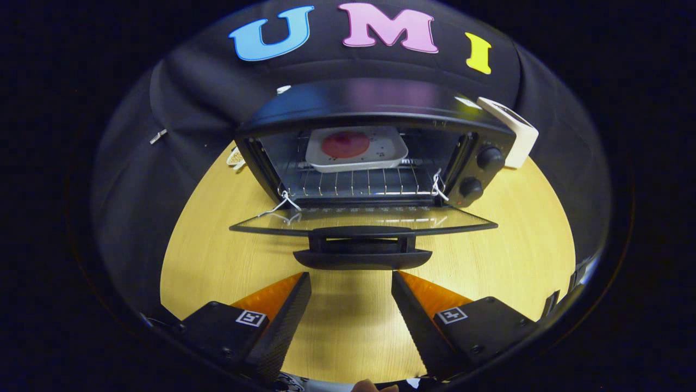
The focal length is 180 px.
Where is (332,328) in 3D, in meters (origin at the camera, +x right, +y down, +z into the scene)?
(-0.028, 0.192, 0.180)

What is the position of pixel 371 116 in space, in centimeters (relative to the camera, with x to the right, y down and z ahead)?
(1.6, -8.9, 14.1)

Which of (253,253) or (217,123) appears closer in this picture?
(253,253)

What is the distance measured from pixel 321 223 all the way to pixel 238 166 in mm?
333

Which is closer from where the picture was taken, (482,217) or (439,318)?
(439,318)

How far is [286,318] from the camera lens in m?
0.079

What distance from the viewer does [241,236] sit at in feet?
0.922

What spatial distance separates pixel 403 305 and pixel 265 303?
9.9cm

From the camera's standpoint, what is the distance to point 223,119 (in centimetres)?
55.2

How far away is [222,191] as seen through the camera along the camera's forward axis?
1.198 feet

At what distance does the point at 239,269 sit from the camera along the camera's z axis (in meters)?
0.241

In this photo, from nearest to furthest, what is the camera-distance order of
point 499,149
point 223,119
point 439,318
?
1. point 439,318
2. point 499,149
3. point 223,119

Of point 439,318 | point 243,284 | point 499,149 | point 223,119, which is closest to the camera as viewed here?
point 439,318

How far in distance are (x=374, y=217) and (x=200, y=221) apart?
410mm

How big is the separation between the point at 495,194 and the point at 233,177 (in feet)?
2.035

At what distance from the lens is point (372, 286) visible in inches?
8.51

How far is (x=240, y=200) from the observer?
0.333m

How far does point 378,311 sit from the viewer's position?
0.193 metres

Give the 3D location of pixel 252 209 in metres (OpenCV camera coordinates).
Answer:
(-0.199, 0.015, 0.314)

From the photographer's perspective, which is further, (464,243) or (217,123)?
(217,123)

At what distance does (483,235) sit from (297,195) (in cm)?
31.4

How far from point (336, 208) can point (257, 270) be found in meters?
0.177

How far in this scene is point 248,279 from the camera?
23.1 cm
